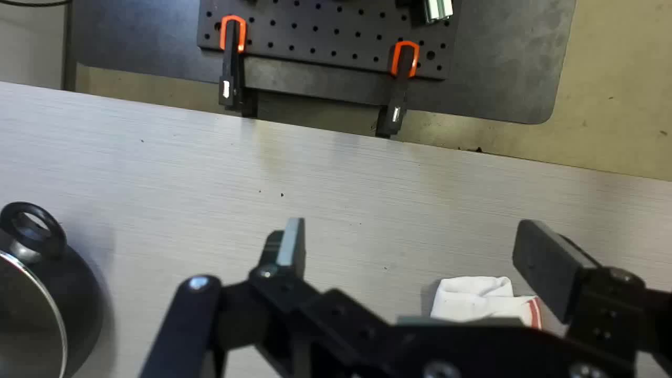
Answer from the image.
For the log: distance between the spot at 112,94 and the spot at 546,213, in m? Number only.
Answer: 1.392
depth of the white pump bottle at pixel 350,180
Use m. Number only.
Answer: no white pump bottle in view
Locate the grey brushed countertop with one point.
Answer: 357,193
